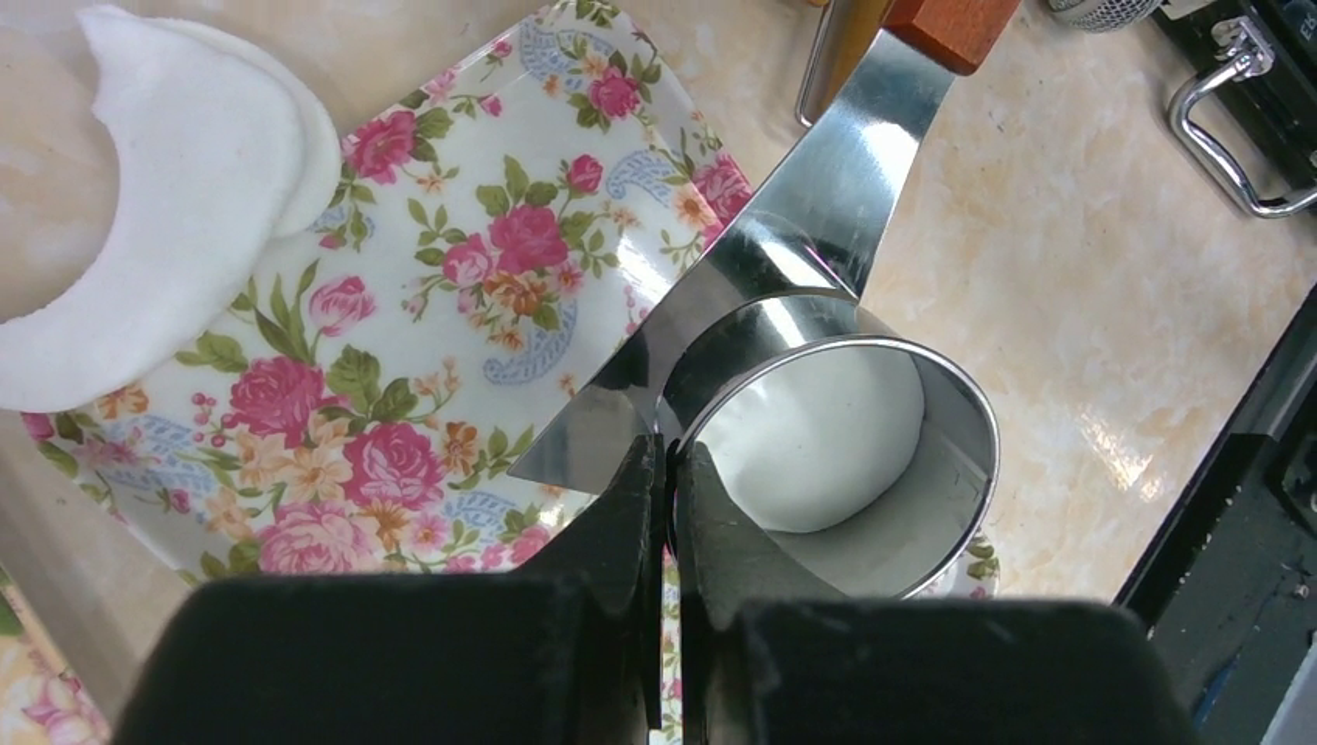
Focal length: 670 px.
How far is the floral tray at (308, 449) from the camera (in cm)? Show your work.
Actual span ≈ 21.9 cm
Edge pixels: (178, 571), (701, 119)
Apparent span = √((701 - 178)² + (571 - 119)²) = 691 px
Depth = focal length · actual span / apparent span = 670 · 21.9 / 691 = 21.2 cm
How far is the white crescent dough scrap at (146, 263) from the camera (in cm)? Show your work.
Actual span ≈ 9.3 cm
Edge pixels: (116, 386), (202, 43)
Apparent span = √((202 - 116)² + (386 - 43)²) = 354 px
Depth = focal length · actual span / apparent span = 670 · 9.3 / 354 = 17.6 cm
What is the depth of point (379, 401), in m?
0.214
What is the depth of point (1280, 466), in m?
0.381
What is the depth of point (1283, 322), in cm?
38.7
